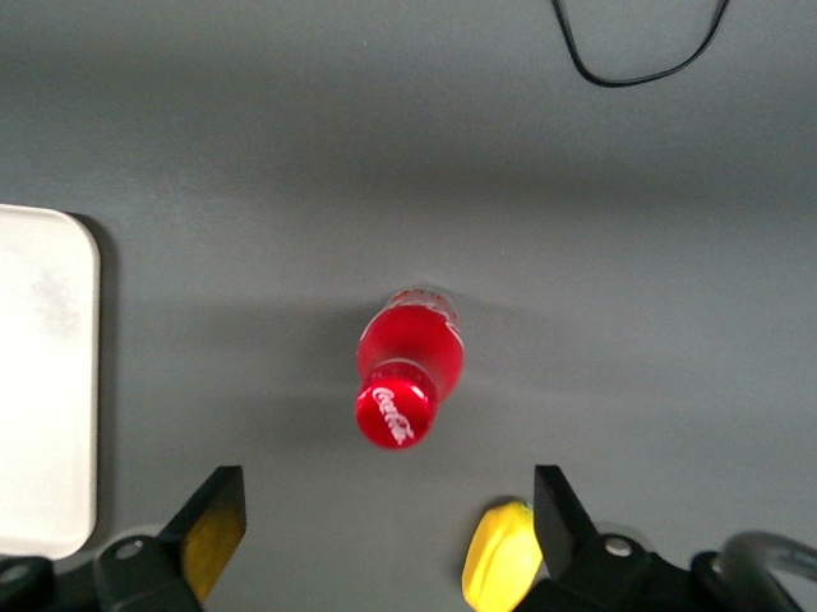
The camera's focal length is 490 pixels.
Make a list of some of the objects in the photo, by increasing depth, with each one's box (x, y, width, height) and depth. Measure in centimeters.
- red bottle: [356, 288, 107, 162]; 16.5 cm
- yellow pepper: [462, 501, 81, 111]; 31.8 cm
- white tray: [0, 204, 100, 354]; 34.9 cm

